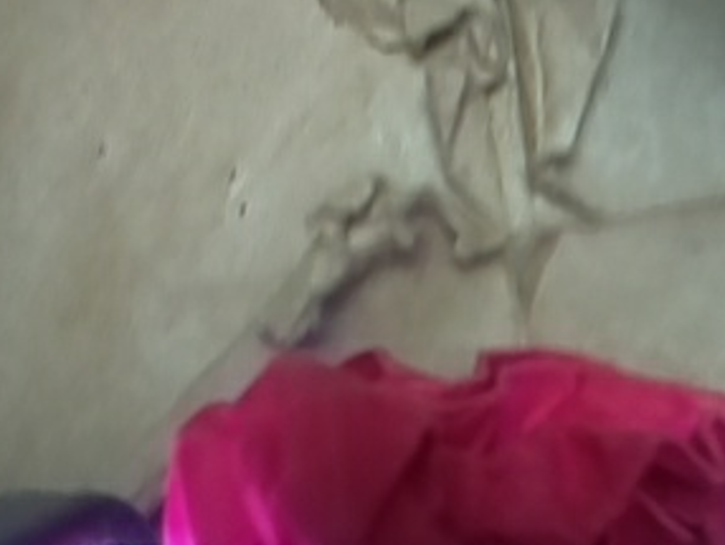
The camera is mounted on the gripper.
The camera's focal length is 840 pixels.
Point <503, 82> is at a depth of 9.7 centimeters.
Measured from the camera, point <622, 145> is 9.4 centimeters away.
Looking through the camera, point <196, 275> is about 10.2 centimeters away.
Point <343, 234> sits 9.9 centimeters from the camera.
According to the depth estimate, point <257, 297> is 10.0 centimeters from the camera.
